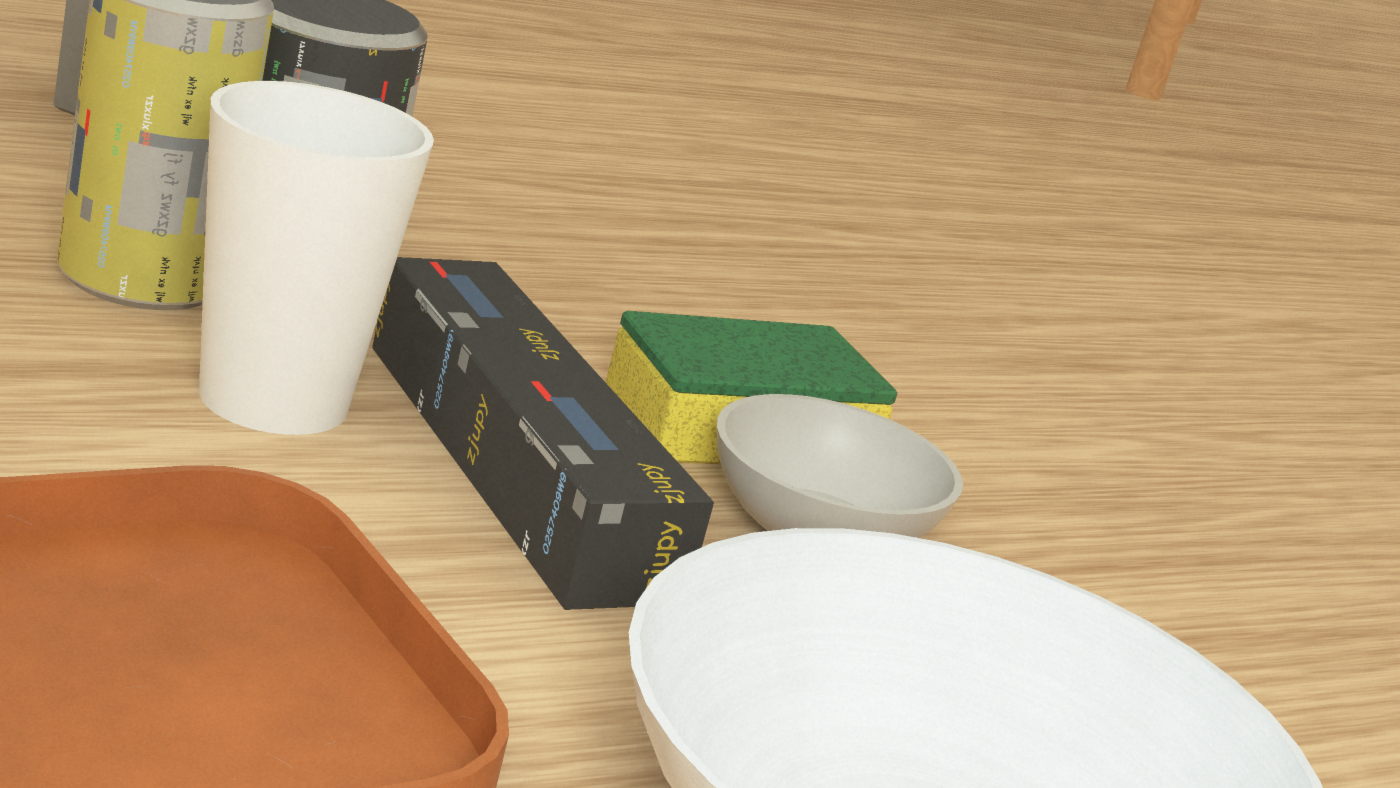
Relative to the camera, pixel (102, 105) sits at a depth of 76 centimetres.
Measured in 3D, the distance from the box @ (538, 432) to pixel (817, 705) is 13 centimetres.
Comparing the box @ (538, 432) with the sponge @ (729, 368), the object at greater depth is the sponge.
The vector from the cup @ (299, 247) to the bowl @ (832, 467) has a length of 22 centimetres.
